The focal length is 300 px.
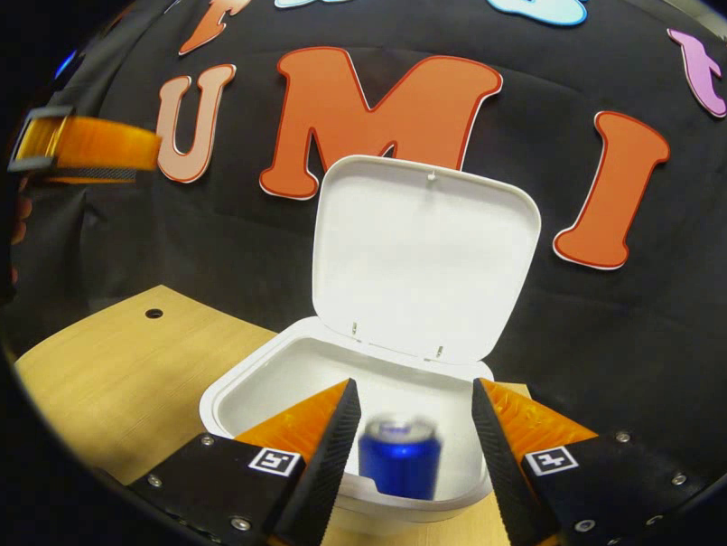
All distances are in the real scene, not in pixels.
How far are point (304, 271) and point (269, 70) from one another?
0.418 meters

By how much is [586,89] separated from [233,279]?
769 millimetres

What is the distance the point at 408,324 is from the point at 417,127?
11.48 inches

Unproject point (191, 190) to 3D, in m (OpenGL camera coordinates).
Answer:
(-0.379, 0.191, -0.522)

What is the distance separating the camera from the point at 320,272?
11.05 inches

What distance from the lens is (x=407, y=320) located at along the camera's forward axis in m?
0.265

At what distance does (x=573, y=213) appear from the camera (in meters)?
0.338

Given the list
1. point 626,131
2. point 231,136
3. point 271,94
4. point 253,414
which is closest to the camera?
point 253,414

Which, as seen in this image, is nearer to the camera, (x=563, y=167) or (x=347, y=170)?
(x=347, y=170)

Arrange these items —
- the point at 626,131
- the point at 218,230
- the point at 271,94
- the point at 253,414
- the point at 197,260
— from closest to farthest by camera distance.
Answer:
the point at 253,414 < the point at 626,131 < the point at 271,94 < the point at 218,230 < the point at 197,260

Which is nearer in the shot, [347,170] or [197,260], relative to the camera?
[347,170]

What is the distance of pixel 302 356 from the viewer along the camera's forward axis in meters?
0.291

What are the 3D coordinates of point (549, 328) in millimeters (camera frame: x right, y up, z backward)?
(337, -122, -444)

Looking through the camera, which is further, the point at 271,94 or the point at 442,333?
the point at 271,94

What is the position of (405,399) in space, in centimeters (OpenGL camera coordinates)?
(4.2, -16.3, -29.9)

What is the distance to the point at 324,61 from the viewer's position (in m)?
0.325

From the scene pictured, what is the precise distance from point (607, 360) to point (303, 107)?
2.640ft

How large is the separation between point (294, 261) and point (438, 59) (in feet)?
1.465

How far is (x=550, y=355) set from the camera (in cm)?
47.2

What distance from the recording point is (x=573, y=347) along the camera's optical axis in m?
0.447

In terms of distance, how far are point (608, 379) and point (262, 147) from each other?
2.933 ft

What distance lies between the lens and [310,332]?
0.969 feet

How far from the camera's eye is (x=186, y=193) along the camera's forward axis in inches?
20.95
